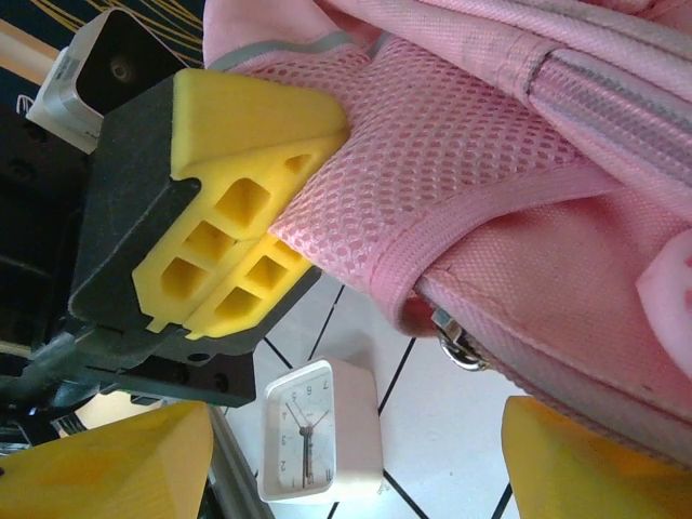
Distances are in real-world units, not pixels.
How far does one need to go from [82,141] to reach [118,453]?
12.8cm

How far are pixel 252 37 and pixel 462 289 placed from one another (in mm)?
90

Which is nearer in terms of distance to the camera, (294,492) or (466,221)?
(466,221)

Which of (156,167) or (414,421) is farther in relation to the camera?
(414,421)

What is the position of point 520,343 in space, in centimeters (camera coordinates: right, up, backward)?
(2.8, -1.3, -6.8)

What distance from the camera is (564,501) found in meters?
0.068

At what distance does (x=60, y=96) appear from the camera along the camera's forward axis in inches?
5.51

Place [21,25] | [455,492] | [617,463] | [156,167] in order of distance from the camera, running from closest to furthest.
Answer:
[617,463] < [156,167] < [455,492] < [21,25]

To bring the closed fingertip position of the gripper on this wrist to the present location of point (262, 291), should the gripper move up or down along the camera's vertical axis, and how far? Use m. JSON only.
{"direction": "up", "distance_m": 0.027}

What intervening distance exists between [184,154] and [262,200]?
20mm

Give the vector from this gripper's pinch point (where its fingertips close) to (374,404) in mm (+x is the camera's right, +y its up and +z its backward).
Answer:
(18, -62, -199)

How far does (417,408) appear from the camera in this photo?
0.268 m

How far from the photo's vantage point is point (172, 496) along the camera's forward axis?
0.075 meters

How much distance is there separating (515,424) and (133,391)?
0.100 meters

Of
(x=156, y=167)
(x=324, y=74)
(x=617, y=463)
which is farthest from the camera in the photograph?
(x=324, y=74)

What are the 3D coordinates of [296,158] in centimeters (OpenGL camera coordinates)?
(-1.1, 2.3, -9.4)

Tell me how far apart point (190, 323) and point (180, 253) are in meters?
0.023

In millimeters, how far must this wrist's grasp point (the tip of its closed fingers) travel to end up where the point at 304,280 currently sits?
42

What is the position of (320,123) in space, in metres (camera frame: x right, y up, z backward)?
(-0.006, 0.032, -0.096)

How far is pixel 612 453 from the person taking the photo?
0.067 metres

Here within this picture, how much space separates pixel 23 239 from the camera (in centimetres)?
10.4

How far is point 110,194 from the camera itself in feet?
0.309

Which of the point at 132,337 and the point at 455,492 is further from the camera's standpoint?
the point at 455,492

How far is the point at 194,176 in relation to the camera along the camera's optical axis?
0.270ft

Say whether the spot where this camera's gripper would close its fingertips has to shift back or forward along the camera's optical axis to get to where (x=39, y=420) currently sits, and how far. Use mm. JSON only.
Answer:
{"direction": "forward", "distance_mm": 39}

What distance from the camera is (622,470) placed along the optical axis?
2.36 inches

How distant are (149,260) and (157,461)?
0.040 m
